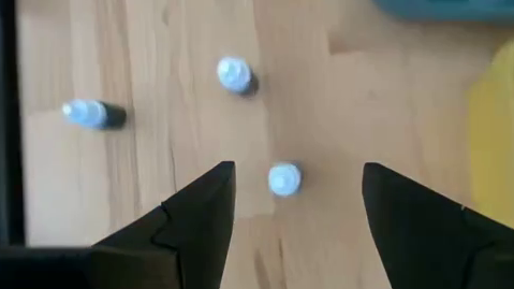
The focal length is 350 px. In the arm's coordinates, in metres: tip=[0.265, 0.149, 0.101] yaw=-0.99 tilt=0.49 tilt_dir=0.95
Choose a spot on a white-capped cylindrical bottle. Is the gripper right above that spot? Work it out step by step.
White-capped cylindrical bottle: at (284, 182)
Going straight down, the gripper lands at: (321, 165)
Offset right in the image: about -0.017 m
Offset up in the image: about -0.008 m
Image right, in the arm's axes = (cos(yaw), sin(yaw)) = (cos(-0.99), sin(-0.99)) = (0.549, -0.836)
Image up, in the arm's axes = (-sin(yaw), cos(yaw)) = (0.836, 0.549)
Move = offset right * image right + offset up * image up = -0.017 * (0.549, -0.836) + (-0.008) * (0.836, 0.549) = (-0.016, 0.010) m
New position = tip + move = (0.265, 0.149) + (-0.016, 0.010) = (0.249, 0.159) m
Distance to move = sqrt((-0.016)^2 + 0.010^2) = 0.019 m
Lined up (within 0.02 m)? 0.019 < 0.02, so yes
